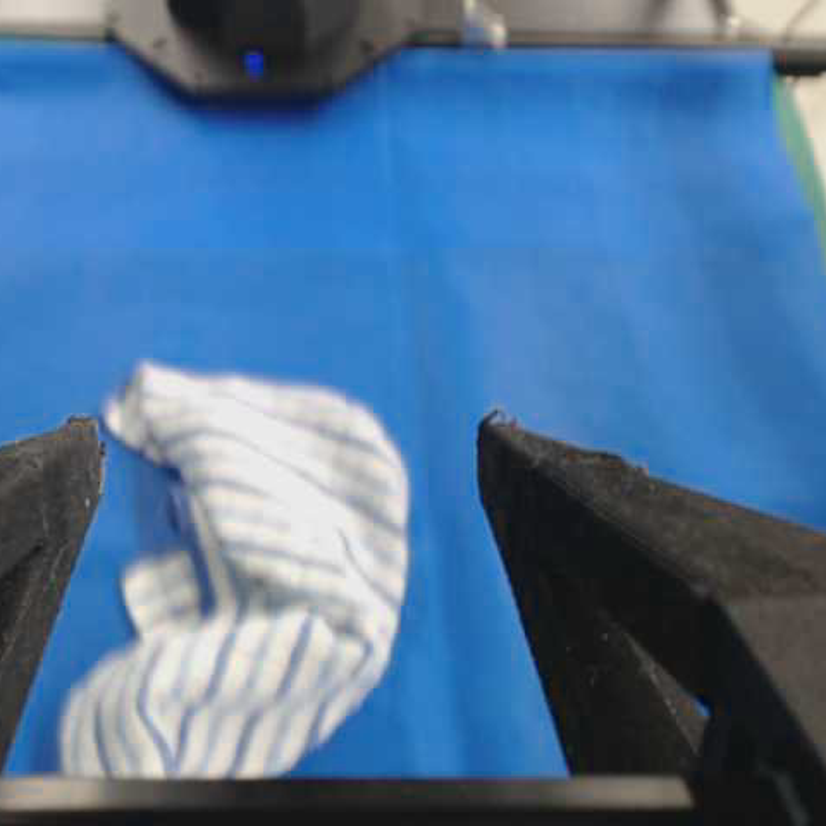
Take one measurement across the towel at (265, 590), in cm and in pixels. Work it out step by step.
True size ≈ 12.2 cm
Endpoints: (126, 570), (400, 611)
Size in pixels = √((400 - 126)² + (611 - 570)²) = 277 px
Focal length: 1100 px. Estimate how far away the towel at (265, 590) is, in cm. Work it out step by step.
Distance = focal length · true size / size in pixels = 1100 · 12.2 / 277 = 48.4 cm
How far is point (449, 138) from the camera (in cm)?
63.6
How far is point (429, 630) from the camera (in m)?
0.48
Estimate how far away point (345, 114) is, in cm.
64.1
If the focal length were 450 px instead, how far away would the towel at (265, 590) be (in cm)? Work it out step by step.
Distance = focal length · true size / size in pixels = 450 · 12.2 / 277 = 19.8 cm
